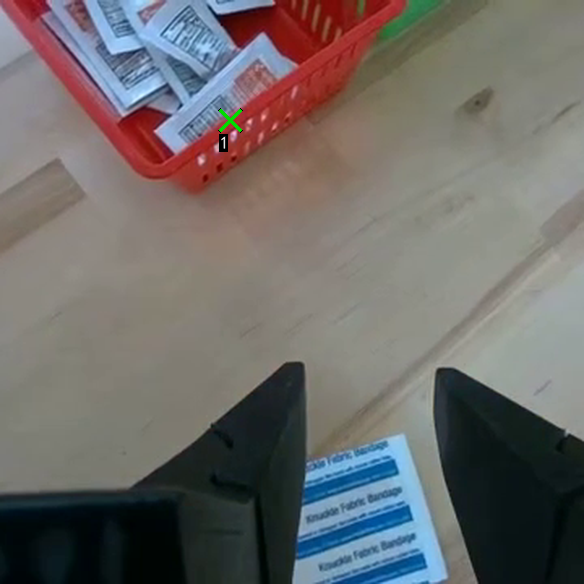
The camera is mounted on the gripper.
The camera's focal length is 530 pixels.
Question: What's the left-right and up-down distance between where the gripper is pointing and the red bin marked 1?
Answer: Left by 4.3 centimeters, up by 5.1 centimeters

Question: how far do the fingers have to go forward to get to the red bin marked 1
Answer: Approx. 8.5 centimeters

